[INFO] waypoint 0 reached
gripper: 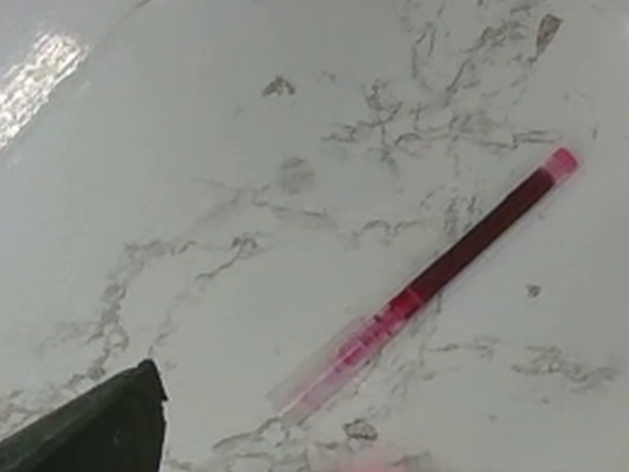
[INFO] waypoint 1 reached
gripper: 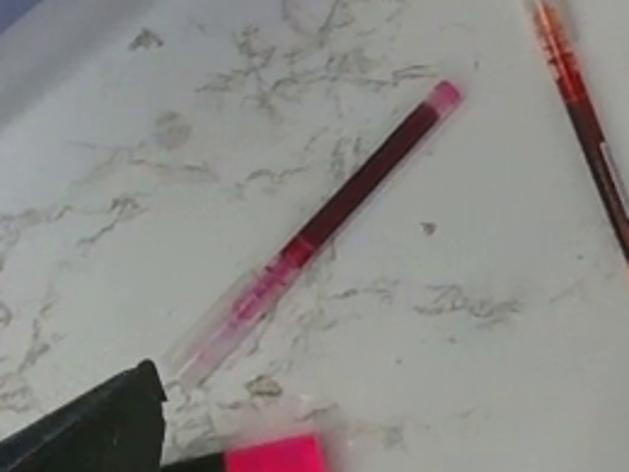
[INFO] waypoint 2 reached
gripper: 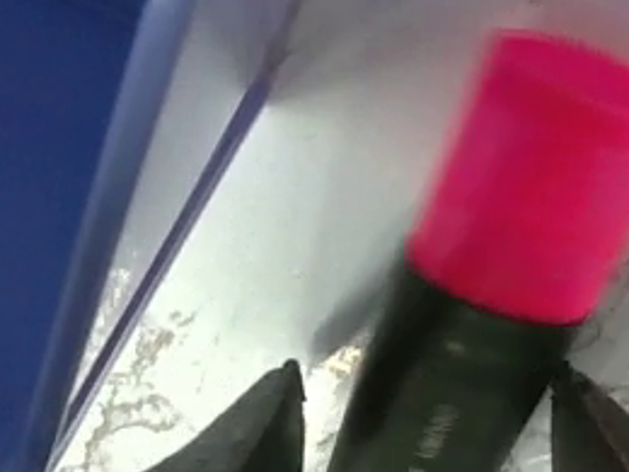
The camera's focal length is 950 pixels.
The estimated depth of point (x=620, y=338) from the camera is 13.9 centimetres.
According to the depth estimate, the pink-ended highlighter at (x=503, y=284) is 12.1 centimetres from the camera.
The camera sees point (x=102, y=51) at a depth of 11.8 centimetres.
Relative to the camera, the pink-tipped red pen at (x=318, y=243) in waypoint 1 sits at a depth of 33.5 centimetres.
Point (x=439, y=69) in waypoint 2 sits 12.4 centimetres from the camera.
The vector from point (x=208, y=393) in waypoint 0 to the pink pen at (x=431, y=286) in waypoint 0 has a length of 8.9 centimetres.
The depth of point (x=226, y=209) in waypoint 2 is 14.5 centimetres.
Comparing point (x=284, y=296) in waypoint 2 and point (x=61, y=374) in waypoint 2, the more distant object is point (x=284, y=296) in waypoint 2.
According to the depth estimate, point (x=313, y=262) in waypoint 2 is 14.6 centimetres from the camera.
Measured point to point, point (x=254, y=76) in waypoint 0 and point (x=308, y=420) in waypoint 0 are 12.5 centimetres apart.
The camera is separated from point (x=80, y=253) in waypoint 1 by 33.8 centimetres.
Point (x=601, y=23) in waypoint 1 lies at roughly 34.7 centimetres from the camera.
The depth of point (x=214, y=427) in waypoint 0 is 34.7 centimetres.
